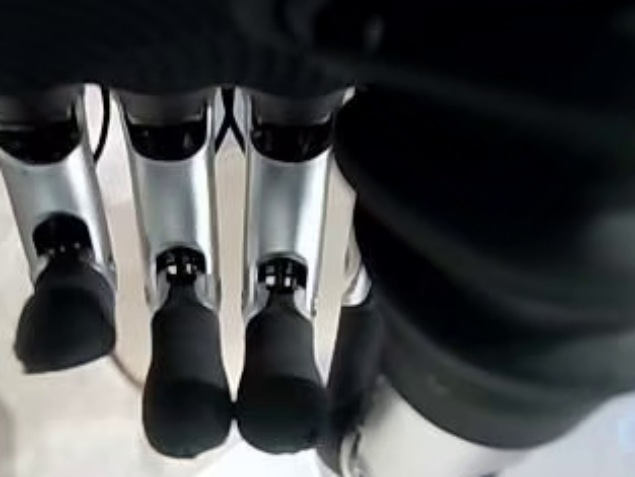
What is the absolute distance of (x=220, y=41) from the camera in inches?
2.93

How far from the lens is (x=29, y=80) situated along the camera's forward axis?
8.6cm

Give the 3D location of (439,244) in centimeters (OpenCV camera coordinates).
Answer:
(1.3, 0.1, 7.3)

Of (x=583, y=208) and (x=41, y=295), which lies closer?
(x=583, y=208)

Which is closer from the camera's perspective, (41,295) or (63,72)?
(63,72)

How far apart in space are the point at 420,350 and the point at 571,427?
0.025 meters

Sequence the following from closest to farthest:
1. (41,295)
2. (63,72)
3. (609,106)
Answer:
(609,106), (63,72), (41,295)

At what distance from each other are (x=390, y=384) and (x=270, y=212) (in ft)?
0.178

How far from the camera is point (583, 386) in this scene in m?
0.077

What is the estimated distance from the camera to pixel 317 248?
0.150 metres

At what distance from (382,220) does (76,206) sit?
0.256ft

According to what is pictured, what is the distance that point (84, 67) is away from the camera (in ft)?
0.268

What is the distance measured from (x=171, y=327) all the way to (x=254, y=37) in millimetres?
85

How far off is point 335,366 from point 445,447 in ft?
0.113

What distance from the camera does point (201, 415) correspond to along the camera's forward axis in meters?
0.125

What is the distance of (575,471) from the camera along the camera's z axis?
62.6cm

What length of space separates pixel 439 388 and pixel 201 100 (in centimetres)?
7.5

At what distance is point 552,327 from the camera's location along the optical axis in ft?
0.236

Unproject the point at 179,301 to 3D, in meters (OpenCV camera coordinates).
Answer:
(-0.033, 0.015, 0.149)

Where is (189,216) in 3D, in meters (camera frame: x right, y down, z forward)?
(-0.030, -0.005, 0.147)

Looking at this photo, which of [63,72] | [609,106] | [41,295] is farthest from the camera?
[41,295]

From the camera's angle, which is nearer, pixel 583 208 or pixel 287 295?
pixel 583 208

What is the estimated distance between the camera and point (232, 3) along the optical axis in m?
0.067
